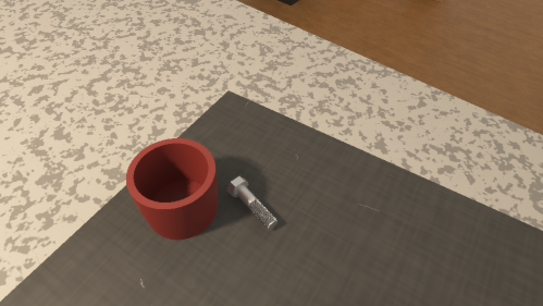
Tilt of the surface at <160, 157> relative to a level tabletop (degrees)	88
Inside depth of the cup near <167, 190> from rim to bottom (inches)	1.7
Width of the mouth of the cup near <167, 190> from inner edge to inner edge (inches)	2.0
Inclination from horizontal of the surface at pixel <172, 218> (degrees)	88
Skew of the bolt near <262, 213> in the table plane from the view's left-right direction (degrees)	50
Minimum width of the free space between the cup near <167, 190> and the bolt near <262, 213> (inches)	0.3
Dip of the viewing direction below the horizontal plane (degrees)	50
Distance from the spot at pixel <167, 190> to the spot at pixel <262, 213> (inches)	3.2
